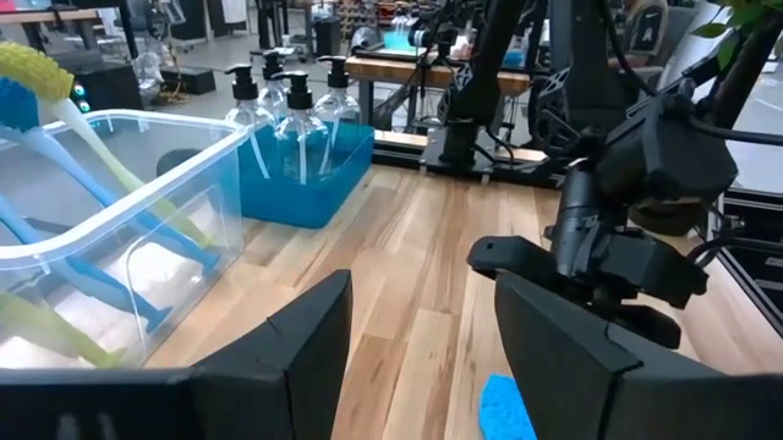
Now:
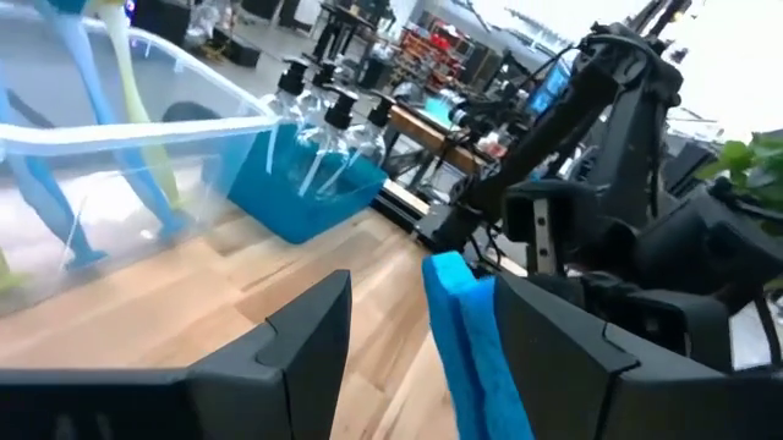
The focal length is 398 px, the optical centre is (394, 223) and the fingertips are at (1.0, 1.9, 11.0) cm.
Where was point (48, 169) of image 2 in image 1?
[89, 263]
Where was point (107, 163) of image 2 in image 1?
[131, 235]
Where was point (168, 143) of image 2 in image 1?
[167, 194]
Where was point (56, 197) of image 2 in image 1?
[107, 281]
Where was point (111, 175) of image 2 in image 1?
[139, 243]
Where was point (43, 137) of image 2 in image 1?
[67, 238]
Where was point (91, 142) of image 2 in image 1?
[105, 224]
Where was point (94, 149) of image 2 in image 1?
[112, 228]
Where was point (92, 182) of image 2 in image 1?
[128, 256]
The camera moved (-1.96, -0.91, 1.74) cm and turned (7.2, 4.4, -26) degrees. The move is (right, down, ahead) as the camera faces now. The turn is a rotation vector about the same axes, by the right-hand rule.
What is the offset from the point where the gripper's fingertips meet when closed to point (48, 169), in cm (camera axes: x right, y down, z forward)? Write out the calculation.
Same point in image 1: (89, 263)
Lens distortion: small, but the parallax is too slight for a reliable depth
Estimated depth ~ 23.1 cm
Right of the camera ~ -20.4 cm
Down from the camera ~ -3.2 cm
Offset = (right, down, depth) - fingertips = (-20.4, -3.2, 23.1) - (1.0, 1.9, 11.0) = (-21.4, -5.1, 12.1) cm
Is that point where the fingertips would close? no
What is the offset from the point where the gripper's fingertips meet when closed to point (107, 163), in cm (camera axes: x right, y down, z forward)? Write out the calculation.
Same point in image 1: (131, 235)
Lens distortion: small, but the parallax is too slight for a reliable depth
Estimated depth ~ 26.2 cm
Right of the camera ~ -19.2 cm
Down from the camera ~ -4.0 cm
Offset = (right, down, depth) - fingertips = (-19.2, -4.0, 26.2) - (1.0, 1.9, 11.0) = (-20.2, -5.9, 15.2) cm
Is that point where the fingertips would close? no
